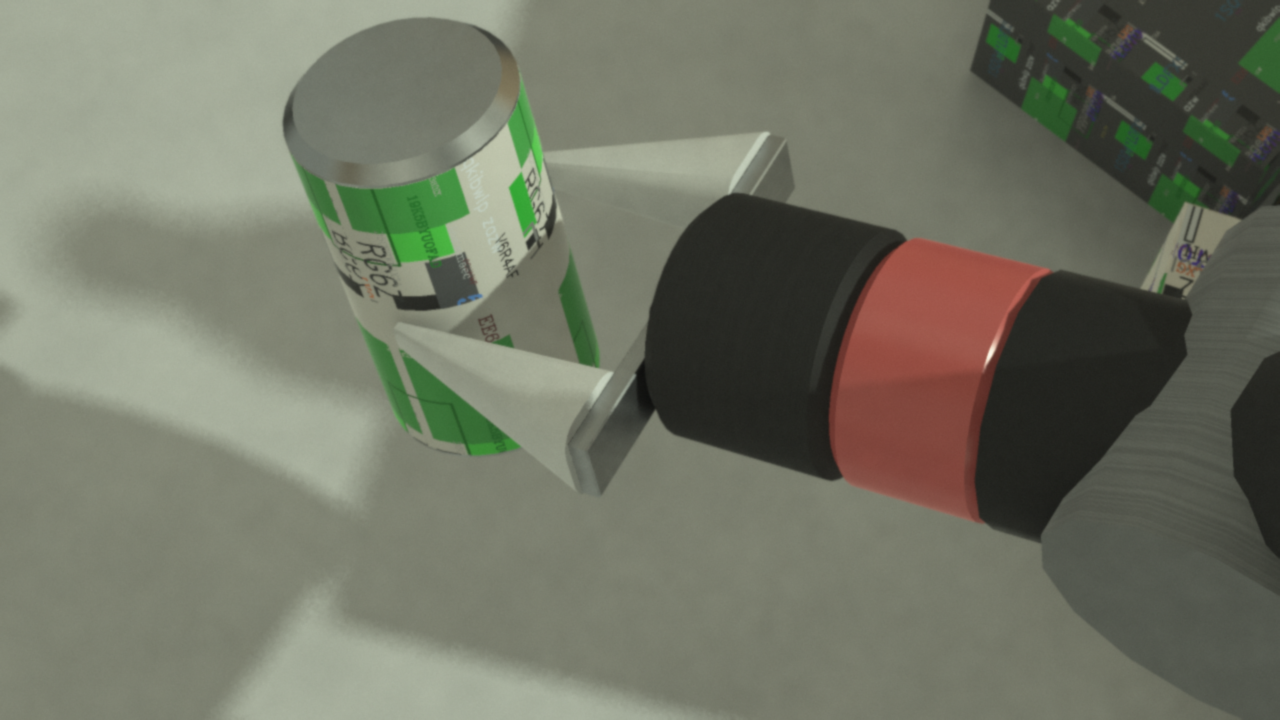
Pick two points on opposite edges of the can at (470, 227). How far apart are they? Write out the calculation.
Actual span ~ 6.4 cm
Opposite edges: (341, 279), (554, 194)
Span in pixels = sqrt((554 - 341)**2 + (279 - 194)**2) = 229 px
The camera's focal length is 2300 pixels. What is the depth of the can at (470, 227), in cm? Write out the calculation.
Depth = focal length * actual span / span in pixels = 2300 * 6.4 / 229 = 64.3 cm
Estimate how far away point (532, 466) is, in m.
0.89
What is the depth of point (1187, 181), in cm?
90.2
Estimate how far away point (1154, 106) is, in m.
0.88
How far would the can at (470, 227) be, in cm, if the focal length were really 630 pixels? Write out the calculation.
Depth = focal length * actual span / span in pixels = 630 * 6.4 / 229 = 17.6 cm
